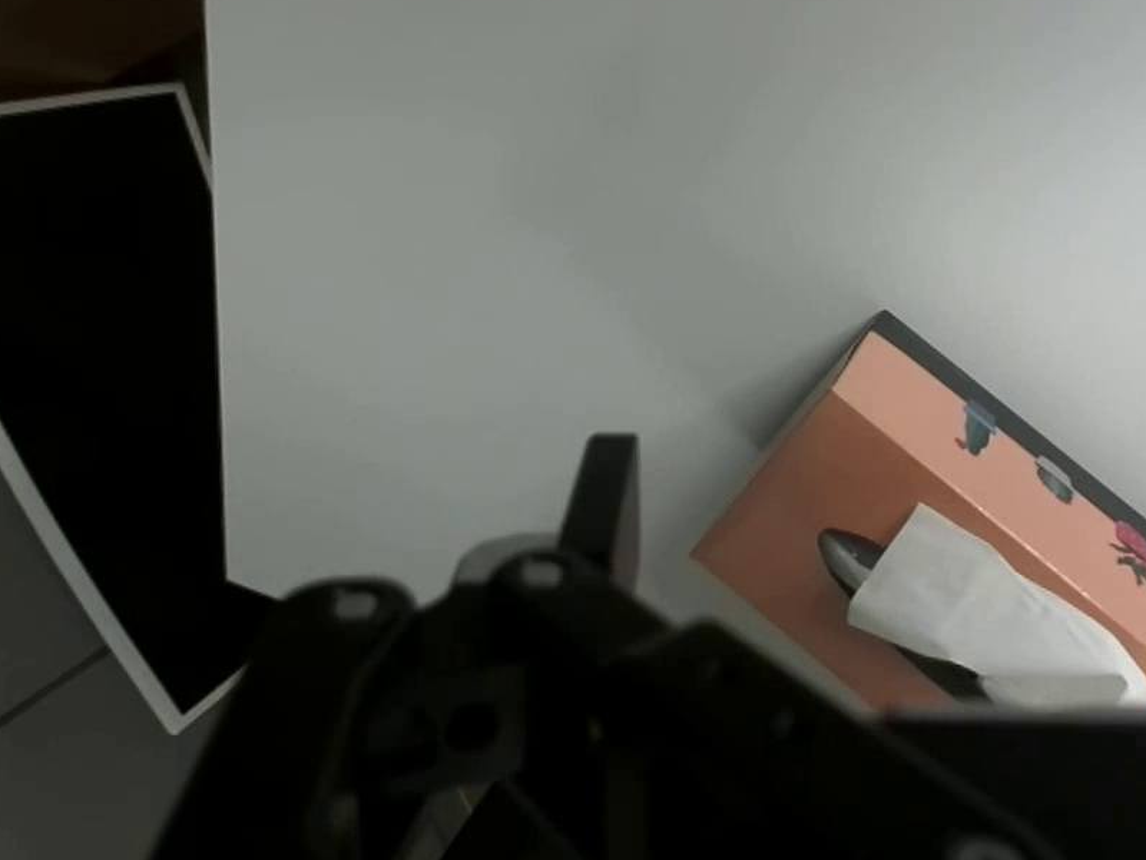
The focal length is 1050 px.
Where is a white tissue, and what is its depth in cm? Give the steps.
Location: (943, 598)
Endpoints: (981, 684), (1043, 589)
Apparent size = sqrt((1043 - 981)^2 + (684 - 589)^2) = 113 px
Physical size: about 4.5 cm
Depth = focal length * physical size / apparent size = 1050 * 4.5 / 113 = 41.8 cm
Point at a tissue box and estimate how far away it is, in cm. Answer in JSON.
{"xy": [898, 440], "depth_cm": 44.5}
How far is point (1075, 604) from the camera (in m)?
0.443
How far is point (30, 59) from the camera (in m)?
1.181
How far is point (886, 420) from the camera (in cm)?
45.4
